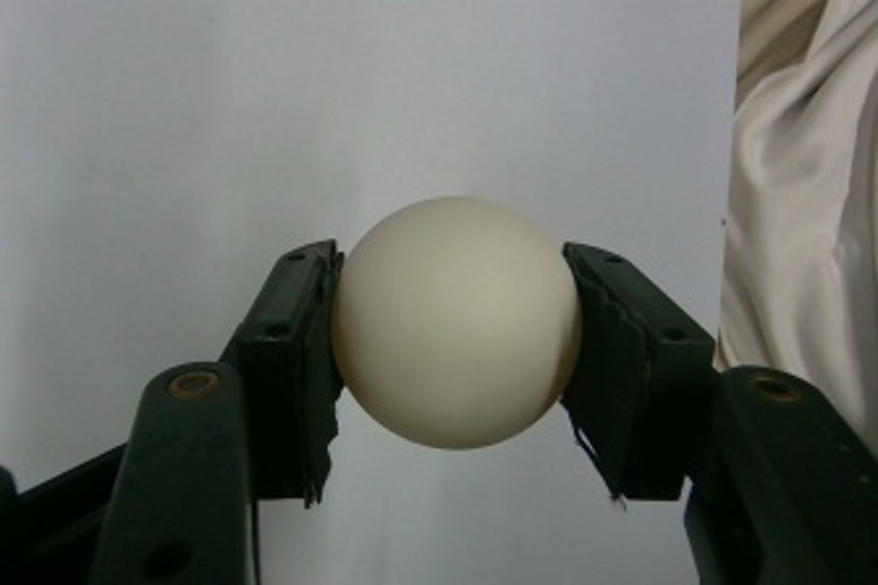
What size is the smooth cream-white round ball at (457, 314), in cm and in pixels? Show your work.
Real size ≈ 3.4 cm
Endpoints: (457, 198), (457, 447)
Apparent size = 447 - 198 = 249 px
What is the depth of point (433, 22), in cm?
22.4
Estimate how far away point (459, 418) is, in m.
0.072
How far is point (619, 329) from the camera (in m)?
0.068
